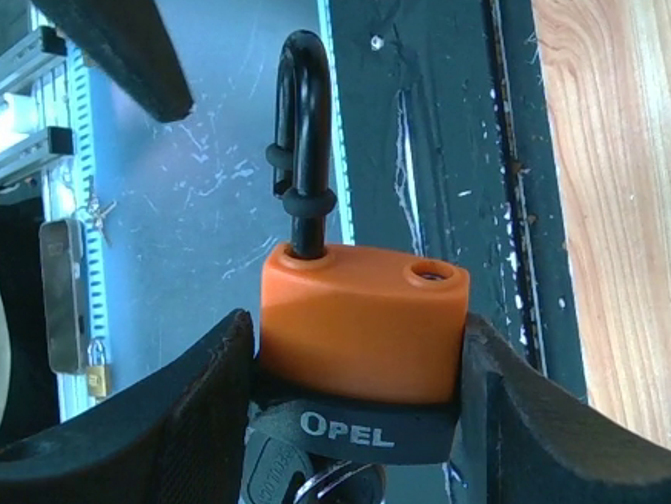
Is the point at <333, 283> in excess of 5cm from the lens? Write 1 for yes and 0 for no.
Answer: 1
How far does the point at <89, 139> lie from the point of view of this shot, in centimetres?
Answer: 70.3cm
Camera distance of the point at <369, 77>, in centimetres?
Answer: 43.5cm
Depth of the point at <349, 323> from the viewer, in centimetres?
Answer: 12.9cm
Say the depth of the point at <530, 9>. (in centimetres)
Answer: 36.1cm
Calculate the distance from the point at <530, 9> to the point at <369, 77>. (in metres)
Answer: 0.116m
